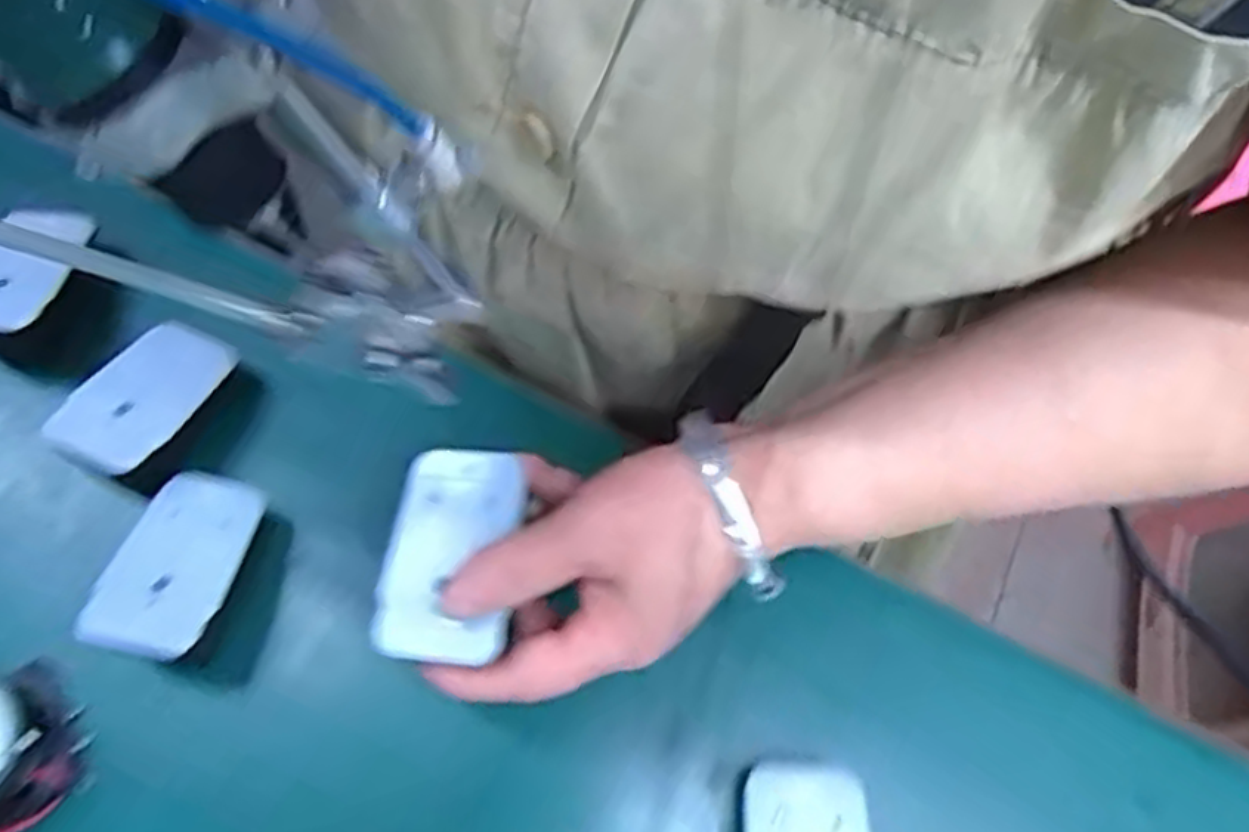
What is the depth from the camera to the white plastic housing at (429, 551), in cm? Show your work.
Edges: (466, 450), (433, 663)
Physical size across the view ≈ 7.4 cm
Size in the image = √((466 - 433)² + (663 - 450)²) = 216 px
Focal length ≈ 980 px
Distance from the camera = focal length × physical size / size in the image = 980 × 7.4 / 216 = 33.6 cm
